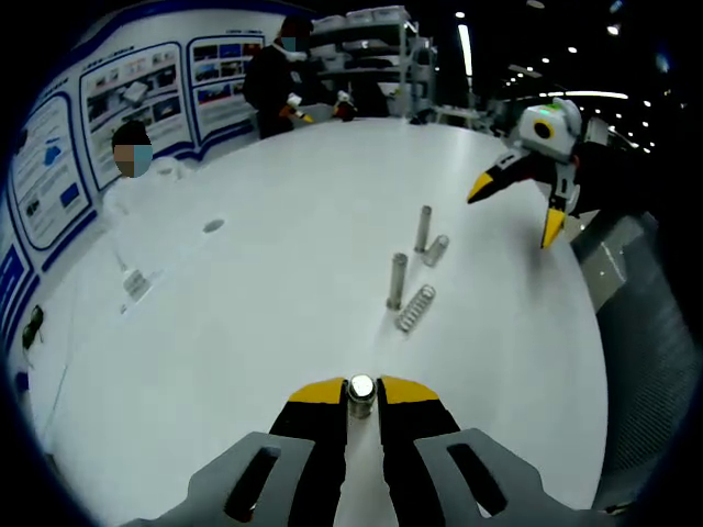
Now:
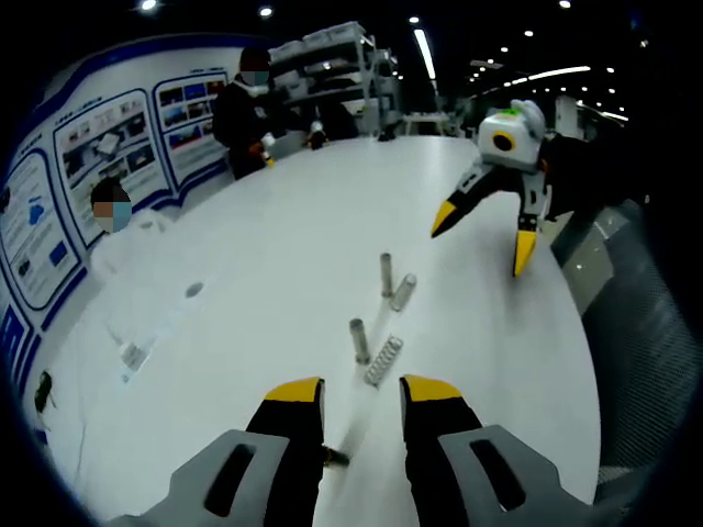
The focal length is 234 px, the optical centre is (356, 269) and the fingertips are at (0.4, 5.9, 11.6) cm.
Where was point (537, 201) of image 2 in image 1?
[567, 189]
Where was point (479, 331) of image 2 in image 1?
[505, 297]
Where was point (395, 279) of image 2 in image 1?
[428, 238]
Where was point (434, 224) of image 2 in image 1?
[471, 191]
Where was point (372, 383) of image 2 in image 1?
[403, 329]
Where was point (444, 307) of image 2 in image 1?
[472, 271]
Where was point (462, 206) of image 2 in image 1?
[498, 181]
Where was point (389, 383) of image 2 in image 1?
[419, 332]
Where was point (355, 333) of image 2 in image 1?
[395, 269]
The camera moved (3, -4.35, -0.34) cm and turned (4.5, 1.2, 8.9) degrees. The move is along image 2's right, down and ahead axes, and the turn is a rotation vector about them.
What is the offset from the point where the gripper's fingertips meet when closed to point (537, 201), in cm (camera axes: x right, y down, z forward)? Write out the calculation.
In image 1: (567, 189)
Lens distortion: too large to triangulate
Estimated depth ≈ 19.8 cm
Right of the camera ≈ 20.5 cm
Down from the camera ≈ -7.7 cm
Offset = (right, down, depth) − fingertips = (20.5, -7.7, 19.8) − (0.4, 5.9, 11.6) = (20.1, -13.6, 8.2) cm
Between the fingers? no
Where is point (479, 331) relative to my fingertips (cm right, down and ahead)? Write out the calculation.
In image 1: (505, 297)
Lens distortion: too large to triangulate
Estimated depth ≈ 22.1 cm
Right of the camera ≈ 13.2 cm
Down from the camera ≈ 6.6 cm
Offset = (right, down, depth) − fingertips = (13.2, 6.6, 22.1) − (0.4, 5.9, 11.6) = (12.8, 0.7, 10.5) cm
Between the fingers? no
